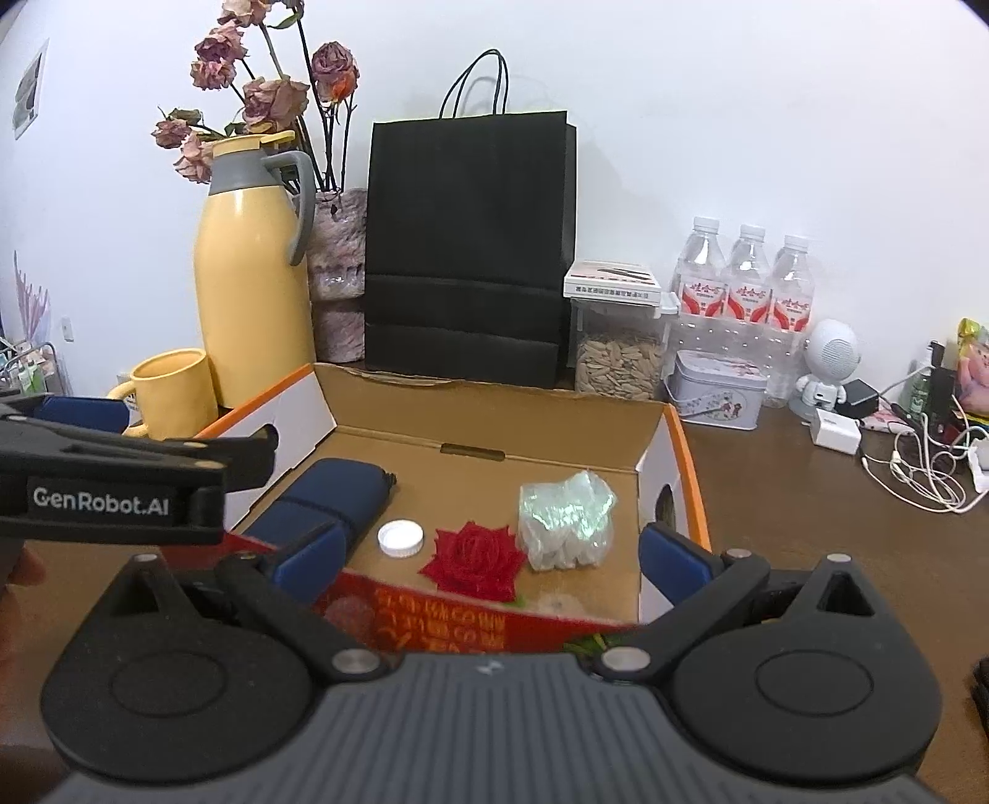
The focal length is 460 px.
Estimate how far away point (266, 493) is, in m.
0.34
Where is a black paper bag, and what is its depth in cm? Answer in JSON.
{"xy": [471, 202], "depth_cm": 48.9}
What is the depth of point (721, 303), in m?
0.51
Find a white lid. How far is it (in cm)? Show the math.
Location: (400, 537)
Edge pixels: (377, 538), (423, 538)
Size in pixels = 423 - 377 = 46 px
True size ≈ 3.1 cm
Depth = focal length × true size / size in pixels = 460 × 3.1 / 46 = 31.0 cm
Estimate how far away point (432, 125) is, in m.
0.47
